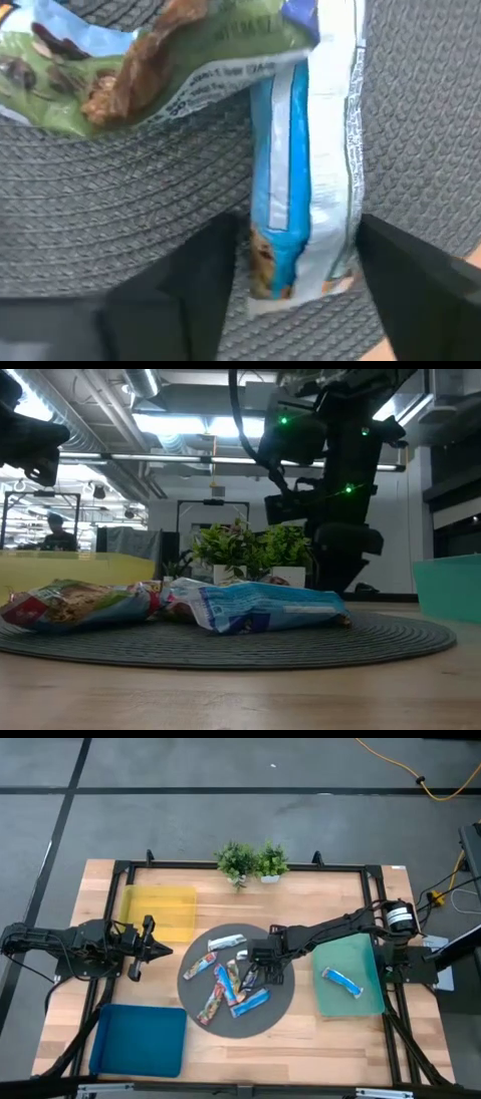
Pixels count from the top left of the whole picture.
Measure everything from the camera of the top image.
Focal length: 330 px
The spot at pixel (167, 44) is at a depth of 72 millimetres.
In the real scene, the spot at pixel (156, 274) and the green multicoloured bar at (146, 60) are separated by 47 millimetres, point to point.
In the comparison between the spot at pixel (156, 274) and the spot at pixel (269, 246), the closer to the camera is the spot at pixel (156, 274).
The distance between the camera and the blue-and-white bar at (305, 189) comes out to 86 millimetres.
